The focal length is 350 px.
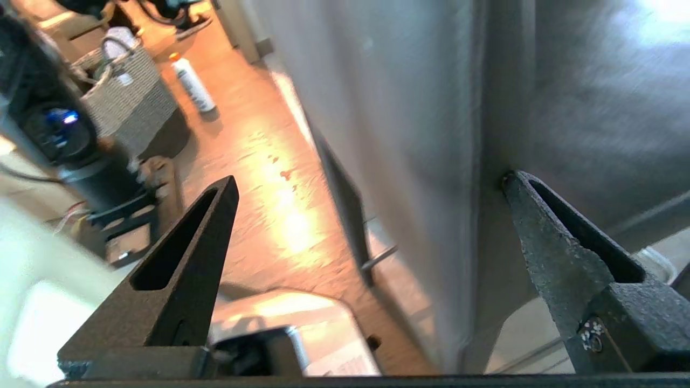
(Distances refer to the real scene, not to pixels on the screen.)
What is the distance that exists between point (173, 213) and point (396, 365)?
512mm

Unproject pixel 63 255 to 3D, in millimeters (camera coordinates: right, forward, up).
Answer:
(-210, 258, -43)

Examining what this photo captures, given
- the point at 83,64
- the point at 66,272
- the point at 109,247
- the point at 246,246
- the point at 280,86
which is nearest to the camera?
the point at 66,272

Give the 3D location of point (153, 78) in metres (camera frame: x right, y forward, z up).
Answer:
(-0.706, 1.280, 0.437)

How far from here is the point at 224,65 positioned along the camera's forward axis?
6.118 ft

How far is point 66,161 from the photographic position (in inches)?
15.58

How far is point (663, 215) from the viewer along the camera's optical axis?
0.217m

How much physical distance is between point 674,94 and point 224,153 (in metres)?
1.280

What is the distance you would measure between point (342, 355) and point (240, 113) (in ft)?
3.989

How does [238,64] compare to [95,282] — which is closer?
[95,282]

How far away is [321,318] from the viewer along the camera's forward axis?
1.897ft

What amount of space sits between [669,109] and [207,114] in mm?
1588

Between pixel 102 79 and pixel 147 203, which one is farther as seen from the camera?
pixel 102 79

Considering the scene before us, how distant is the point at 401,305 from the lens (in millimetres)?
773

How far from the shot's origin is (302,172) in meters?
1.142

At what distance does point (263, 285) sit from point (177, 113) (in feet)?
2.947

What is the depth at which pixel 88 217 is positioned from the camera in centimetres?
47.4

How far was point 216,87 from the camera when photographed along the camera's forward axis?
1.714 metres

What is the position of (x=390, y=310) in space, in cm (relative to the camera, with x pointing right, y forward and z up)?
(10.2, 77.3, -25.2)

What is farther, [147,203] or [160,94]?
[160,94]

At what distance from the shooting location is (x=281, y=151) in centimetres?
124.5

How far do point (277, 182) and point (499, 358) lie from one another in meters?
0.789

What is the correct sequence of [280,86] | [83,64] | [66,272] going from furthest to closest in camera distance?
[280,86]
[83,64]
[66,272]
